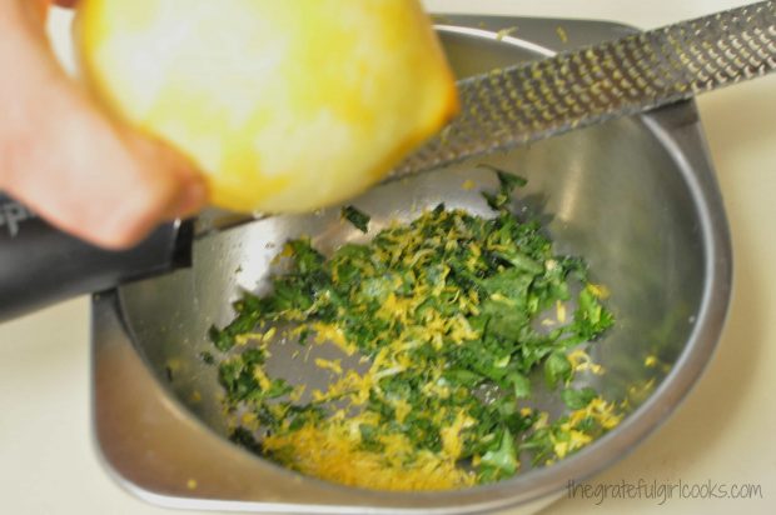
(1) Along the viewing direction, how far away is point column 422, row 124?
Solution: 10.4 inches
(2) Along the viewing direction, how far away is point column 383, row 145?
Solution: 10.3 inches
(3) Along the viewing direction, how far away is the bowl interior?
Solution: 15.3 inches
(4) Along the viewing direction, how far away is point column 424, row 384?
Solution: 14.3 inches
(5) Along the viewing direction, how far away is point column 76, row 146?
Solution: 9.5 inches
